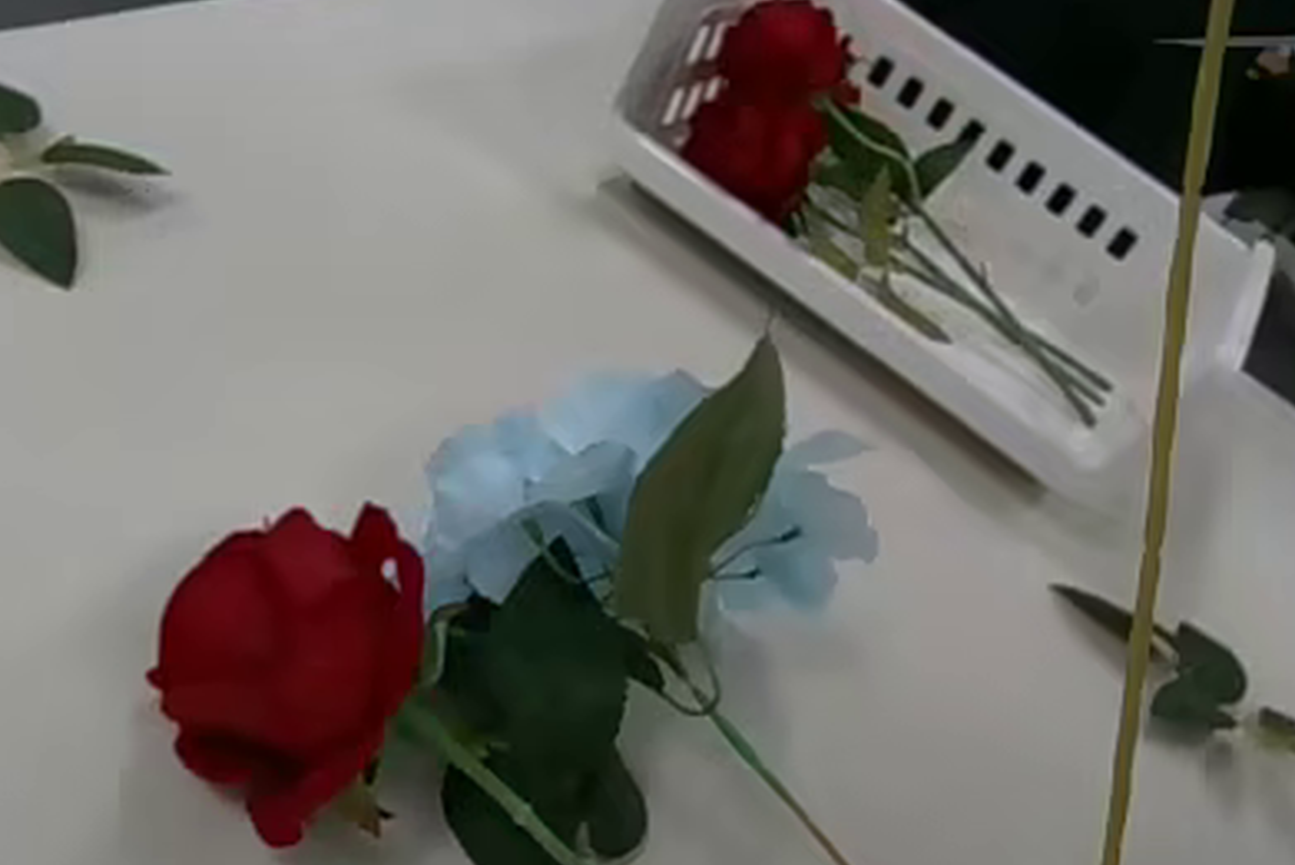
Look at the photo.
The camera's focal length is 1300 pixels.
The red rose seen at column 289, row 664 — how wide is it in reality in centimetres? -> A grasp on the red rose seen at column 289, row 664 requires a jaw opening of about 8.6 centimetres.
Which lies at a shorter distance from the camera: the red flower seen at column 783, row 51 or the red rose seen at column 289, row 664? -> Measured from the camera, the closer of the red flower seen at column 783, row 51 and the red rose seen at column 289, row 664 is the red rose.
How far is the stem seen at column 428, row 730 from the red flower seen at column 783, row 51 in centimetres? -> Between the stem seen at column 428, row 730 and the red flower seen at column 783, row 51, the distance is 46.3 centimetres.
